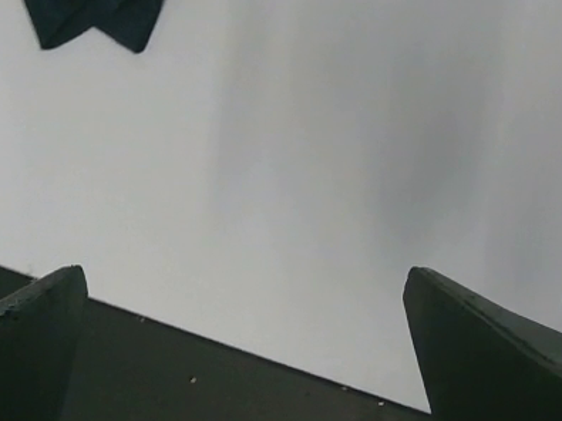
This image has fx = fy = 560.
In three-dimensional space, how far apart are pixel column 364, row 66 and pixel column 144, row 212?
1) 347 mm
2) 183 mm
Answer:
2
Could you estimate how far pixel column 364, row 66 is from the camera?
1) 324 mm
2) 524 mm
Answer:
1
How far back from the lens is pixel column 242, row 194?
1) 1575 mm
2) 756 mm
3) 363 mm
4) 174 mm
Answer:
3
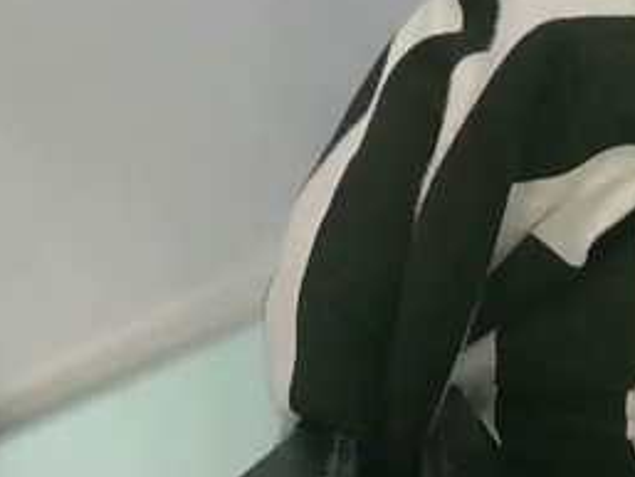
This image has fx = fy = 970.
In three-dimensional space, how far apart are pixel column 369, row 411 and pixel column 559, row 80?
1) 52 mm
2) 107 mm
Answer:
1
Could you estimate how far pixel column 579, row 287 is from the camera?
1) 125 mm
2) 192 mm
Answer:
1
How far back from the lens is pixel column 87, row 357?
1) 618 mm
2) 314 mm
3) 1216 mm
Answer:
1
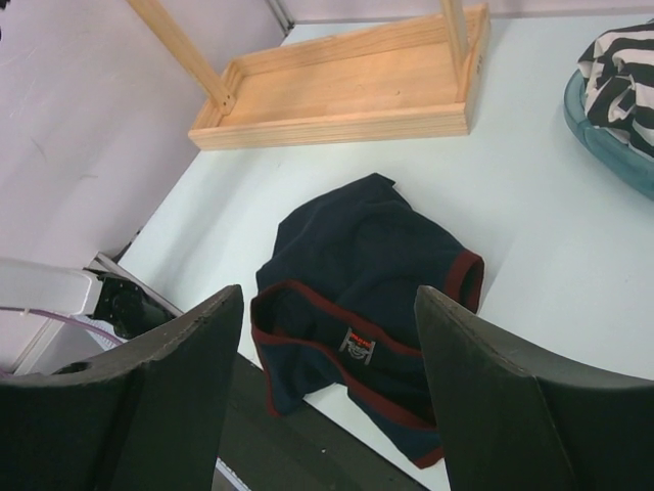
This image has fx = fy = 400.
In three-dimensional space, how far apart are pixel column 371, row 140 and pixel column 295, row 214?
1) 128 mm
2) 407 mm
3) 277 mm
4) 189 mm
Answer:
4
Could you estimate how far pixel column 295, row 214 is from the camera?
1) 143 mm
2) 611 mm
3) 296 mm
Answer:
2
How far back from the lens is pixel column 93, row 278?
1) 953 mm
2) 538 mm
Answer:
2
